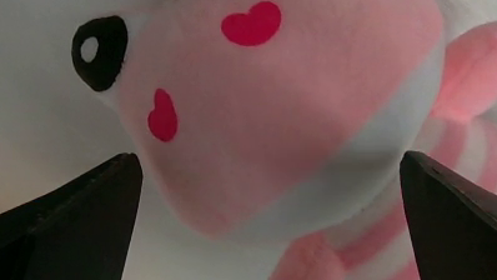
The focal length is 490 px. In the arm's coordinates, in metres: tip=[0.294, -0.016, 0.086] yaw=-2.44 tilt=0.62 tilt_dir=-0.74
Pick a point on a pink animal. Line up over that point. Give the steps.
Pink animal: at (272, 95)
Going straight down, the gripper lands at: (269, 166)
Gap right in the image ≈ 0.002 m
Gap up in the image ≈ 0.026 m
Image right, in the arm's axes = (cos(yaw), sin(yaw)) = (cos(-2.44), sin(-2.44)) = (-0.764, -0.645)
Image up, in the arm's axes = (-sin(yaw), cos(yaw)) = (0.645, -0.764)
Move = gap right × image right + gap up × image up = 0.002 × (-0.764, -0.645) + 0.026 × (0.645, -0.764) = (0.015, -0.021) m
New position = tip + move = (0.294, -0.016) + (0.015, -0.021) = (0.309, -0.037) m
Distance to move = √(0.015² + (-0.021)²) = 0.026 m
Lined up already (within 0.02 m)? 0.026 ≥ 0.02, so no
